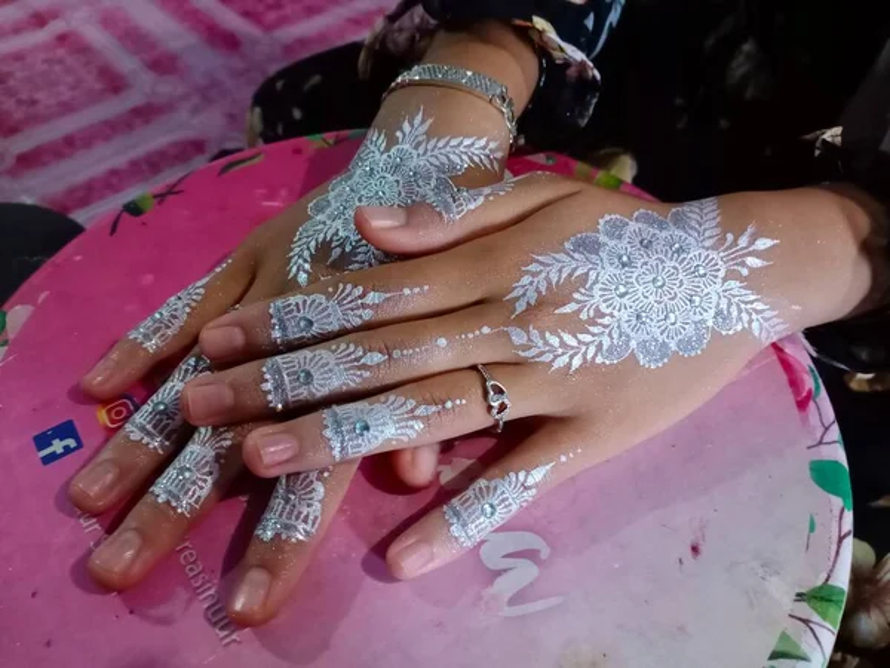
How far are the silver ring @ [496, 398] and the silver bracelet @ [460, 83] from each other? Roughly is fine. Write numbers in words.
One hundred thirty-three millimetres.
The length of the silver ring @ [496, 398] is what? Roughly is fine. Write numbers in words.
Twenty-one millimetres.
Nearer to camera: the silver bracelet @ [460, 83], or the silver ring @ [496, 398]?
The silver ring.
